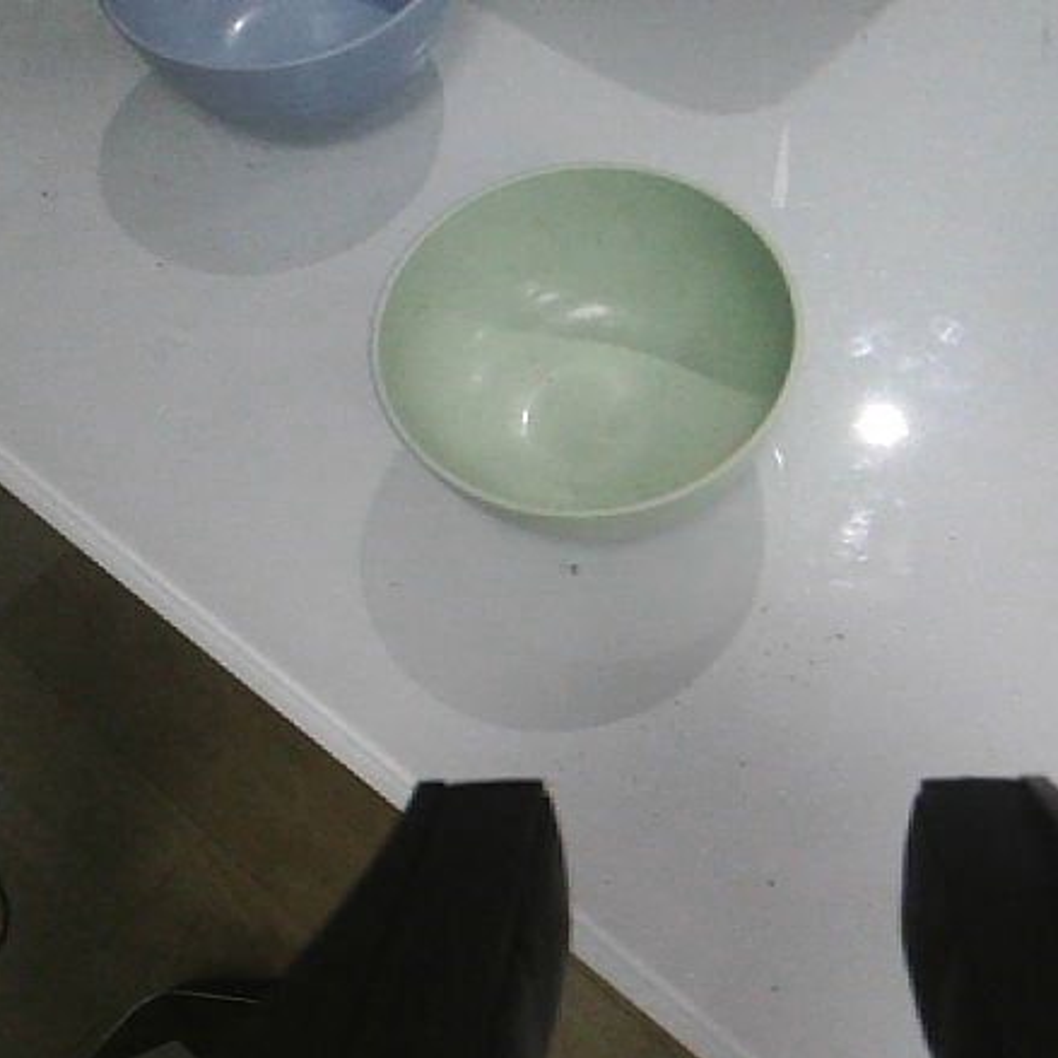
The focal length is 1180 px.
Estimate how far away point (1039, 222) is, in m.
0.466
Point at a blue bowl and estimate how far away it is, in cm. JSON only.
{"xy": [222, 46], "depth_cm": 50.6}
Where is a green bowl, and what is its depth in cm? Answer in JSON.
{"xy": [582, 348], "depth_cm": 43.6}
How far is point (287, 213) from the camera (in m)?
0.469
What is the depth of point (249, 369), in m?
0.437
